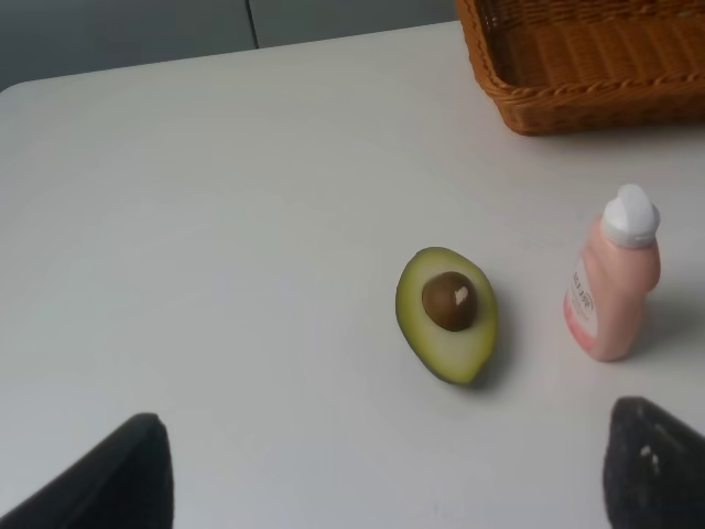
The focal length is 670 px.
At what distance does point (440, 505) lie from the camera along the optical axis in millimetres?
361

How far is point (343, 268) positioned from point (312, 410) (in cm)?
11.2

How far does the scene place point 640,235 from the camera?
0.335m

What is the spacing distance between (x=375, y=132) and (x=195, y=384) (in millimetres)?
265

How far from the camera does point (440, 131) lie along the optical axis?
562 mm

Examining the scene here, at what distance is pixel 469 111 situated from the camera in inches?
22.67

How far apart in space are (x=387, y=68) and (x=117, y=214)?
0.902 feet

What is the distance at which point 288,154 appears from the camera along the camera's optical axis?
55.1 centimetres

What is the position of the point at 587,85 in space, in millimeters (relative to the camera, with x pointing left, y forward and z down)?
(-166, 488, -133)

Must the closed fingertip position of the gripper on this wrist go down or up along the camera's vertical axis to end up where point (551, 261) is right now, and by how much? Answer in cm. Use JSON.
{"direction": "up", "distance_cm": 3.5}

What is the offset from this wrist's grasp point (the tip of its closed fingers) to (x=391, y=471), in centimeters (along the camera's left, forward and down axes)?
(-1.5, 25.0, 8.3)

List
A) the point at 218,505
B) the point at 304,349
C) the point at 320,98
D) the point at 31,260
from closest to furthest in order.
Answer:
the point at 218,505
the point at 304,349
the point at 31,260
the point at 320,98

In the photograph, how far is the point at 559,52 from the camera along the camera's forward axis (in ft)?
2.001

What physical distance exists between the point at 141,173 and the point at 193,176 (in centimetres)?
4.3

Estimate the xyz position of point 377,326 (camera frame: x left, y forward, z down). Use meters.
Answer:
(-0.012, 0.438, 0.038)

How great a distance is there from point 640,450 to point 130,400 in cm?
35.6

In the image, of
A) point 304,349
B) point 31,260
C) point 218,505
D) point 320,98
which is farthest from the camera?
point 320,98

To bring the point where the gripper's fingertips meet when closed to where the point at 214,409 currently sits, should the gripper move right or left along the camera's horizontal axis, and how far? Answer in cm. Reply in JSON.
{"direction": "left", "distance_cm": 9.0}

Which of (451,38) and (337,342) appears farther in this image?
(451,38)

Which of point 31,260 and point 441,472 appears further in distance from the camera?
point 31,260

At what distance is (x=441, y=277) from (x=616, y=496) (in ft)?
0.913

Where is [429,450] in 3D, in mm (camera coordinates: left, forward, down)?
(-40, 380, 103)

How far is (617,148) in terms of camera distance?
537 mm

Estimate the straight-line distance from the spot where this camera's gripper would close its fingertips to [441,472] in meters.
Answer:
0.265

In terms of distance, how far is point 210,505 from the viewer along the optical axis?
36.7cm

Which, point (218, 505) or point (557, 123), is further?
point (557, 123)

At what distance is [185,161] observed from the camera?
553mm
